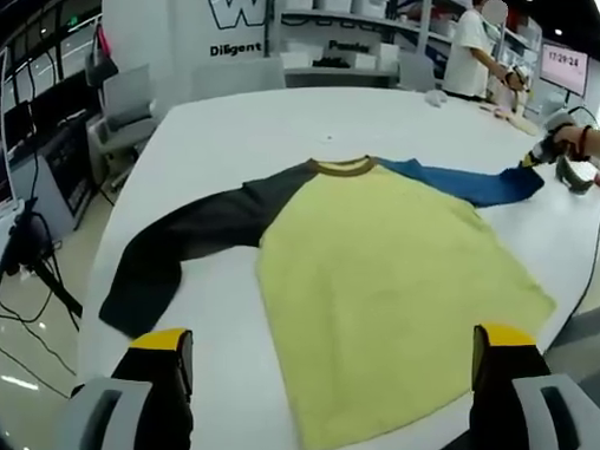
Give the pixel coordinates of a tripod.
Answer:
[30, 255]

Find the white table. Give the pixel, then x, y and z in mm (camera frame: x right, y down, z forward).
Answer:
(260, 125), at (-111, -265, 633)

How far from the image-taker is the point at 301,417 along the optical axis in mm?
168

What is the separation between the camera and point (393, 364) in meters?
0.199

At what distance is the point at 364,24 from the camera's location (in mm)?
2158

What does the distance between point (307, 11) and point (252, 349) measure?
7.348 ft

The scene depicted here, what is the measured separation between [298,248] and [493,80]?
271.6 cm

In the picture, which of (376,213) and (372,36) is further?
(372,36)

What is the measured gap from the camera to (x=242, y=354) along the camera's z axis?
0.700ft

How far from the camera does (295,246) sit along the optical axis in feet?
1.024

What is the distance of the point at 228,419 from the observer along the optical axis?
16.4cm

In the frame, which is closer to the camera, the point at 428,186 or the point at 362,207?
the point at 362,207

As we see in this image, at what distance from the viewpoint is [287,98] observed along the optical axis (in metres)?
0.858

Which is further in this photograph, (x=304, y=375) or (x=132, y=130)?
(x=132, y=130)

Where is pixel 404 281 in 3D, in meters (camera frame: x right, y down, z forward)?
(0.120, 0.067, 0.268)

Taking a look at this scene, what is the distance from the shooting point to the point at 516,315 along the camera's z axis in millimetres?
211

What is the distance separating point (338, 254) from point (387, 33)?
3.251 metres

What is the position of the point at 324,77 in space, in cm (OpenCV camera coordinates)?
(22.7, -157.5, 233.8)

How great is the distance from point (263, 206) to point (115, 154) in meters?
2.132
